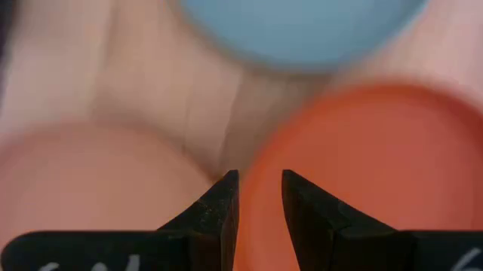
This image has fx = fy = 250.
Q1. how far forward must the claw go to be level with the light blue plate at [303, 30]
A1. 74 mm

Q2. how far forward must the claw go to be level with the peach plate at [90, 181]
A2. 43 mm

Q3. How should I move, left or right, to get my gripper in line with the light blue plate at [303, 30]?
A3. Right

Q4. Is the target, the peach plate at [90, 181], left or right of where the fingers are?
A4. Left

